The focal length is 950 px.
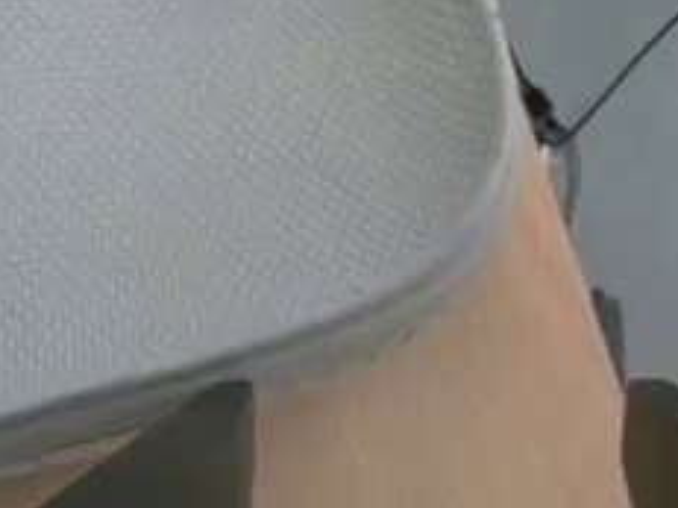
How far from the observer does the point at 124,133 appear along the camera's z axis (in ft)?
0.405

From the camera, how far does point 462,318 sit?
0.498 ft

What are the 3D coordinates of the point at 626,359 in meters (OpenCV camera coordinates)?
(0.373, 0.136, 1.225)

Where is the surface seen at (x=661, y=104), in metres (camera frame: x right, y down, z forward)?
(0.473, -0.219, 1.381)

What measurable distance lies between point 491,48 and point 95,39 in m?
0.055

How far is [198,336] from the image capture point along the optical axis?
11.6cm

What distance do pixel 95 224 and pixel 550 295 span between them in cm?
7.6

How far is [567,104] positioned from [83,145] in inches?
50.70

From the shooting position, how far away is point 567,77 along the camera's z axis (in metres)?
1.359

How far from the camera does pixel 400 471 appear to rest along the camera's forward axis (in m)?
0.141

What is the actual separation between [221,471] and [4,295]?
0.041 metres

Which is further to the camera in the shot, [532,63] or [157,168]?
[532,63]

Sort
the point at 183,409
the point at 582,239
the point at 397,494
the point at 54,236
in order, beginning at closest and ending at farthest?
1. the point at 183,409
2. the point at 54,236
3. the point at 397,494
4. the point at 582,239

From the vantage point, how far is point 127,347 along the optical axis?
11.4 cm

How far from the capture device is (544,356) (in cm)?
15.3

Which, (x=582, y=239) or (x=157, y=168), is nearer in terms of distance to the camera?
(x=157, y=168)

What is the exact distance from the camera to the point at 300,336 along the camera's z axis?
12.0cm

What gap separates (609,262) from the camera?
1268 mm

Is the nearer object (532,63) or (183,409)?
(183,409)

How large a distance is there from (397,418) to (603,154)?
1.246 meters

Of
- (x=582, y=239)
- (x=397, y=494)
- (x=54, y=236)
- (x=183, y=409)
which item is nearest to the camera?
(x=183, y=409)

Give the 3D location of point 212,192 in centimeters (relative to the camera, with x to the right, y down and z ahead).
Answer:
(-1.6, -0.8, 12.3)
